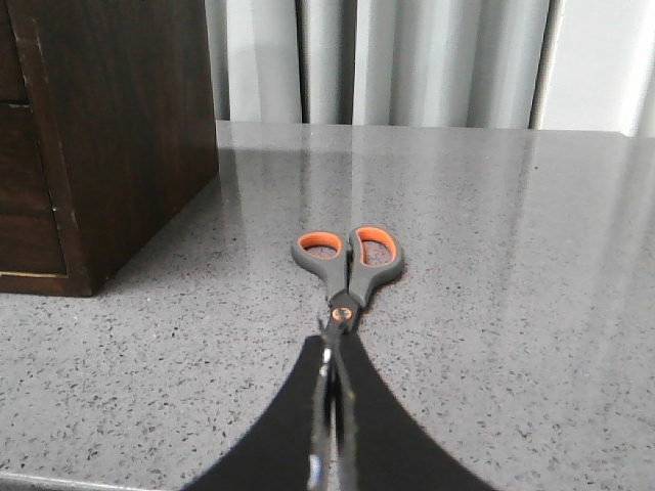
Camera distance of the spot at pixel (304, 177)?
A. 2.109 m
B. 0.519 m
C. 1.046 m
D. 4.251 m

B. 0.519 m

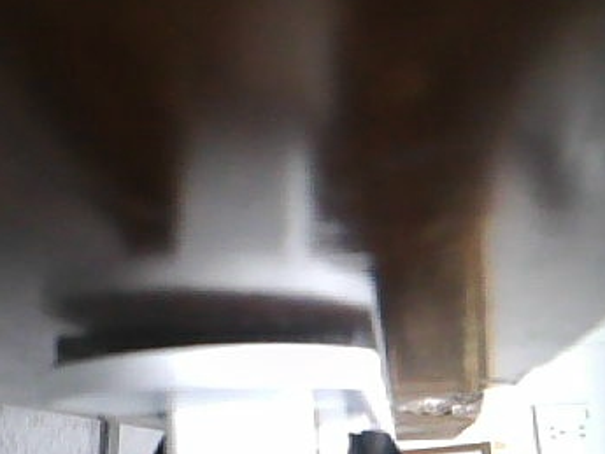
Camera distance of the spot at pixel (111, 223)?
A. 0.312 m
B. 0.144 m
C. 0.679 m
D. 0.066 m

D. 0.066 m

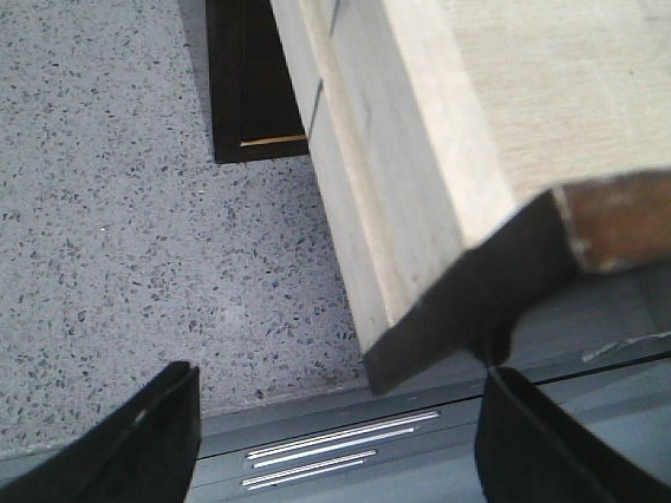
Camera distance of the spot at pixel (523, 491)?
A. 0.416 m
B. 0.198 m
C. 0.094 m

C. 0.094 m

